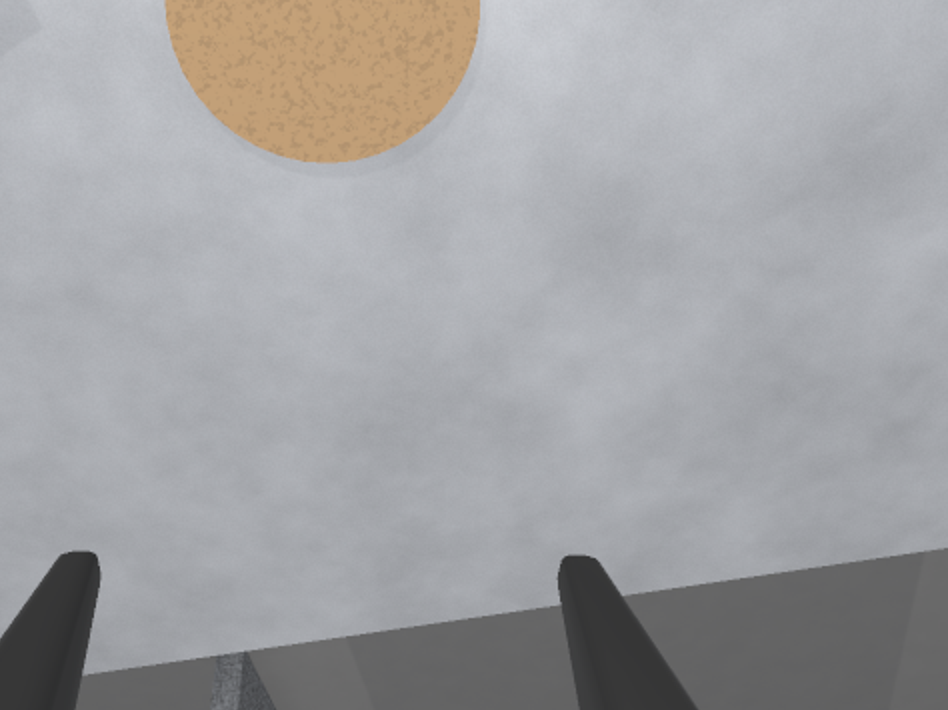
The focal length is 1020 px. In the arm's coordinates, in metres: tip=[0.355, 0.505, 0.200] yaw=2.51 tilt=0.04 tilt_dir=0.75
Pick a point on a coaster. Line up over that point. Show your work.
Coaster: at (325, 63)
Spot straight below the gripper: (342, 6)
Error right in the picture ≈ -0.005 m
Error up in the picture ≈ -0.017 m
Picture right, in the arm's axes = (cos(yaw), sin(yaw)) = (cos(2.51), sin(2.51)) = (-0.807, 0.590)
Picture up, in the arm's axes = (-sin(yaw), cos(yaw)) = (-0.590, -0.807)
Move = error right × picture right + error up × picture up = -0.005 × (-0.807, 0.590) + (-0.017) × (-0.590, -0.807) = (0.014, 0.011) m
Goal = tip + move = (0.355, 0.505) + (0.014, 0.011) = (0.369, 0.516) m
Distance to move = √(0.014² + 0.011²) = 0.018 m
Lined up before moving (within 0.02 m)? 0.018 < 0.02, so yes
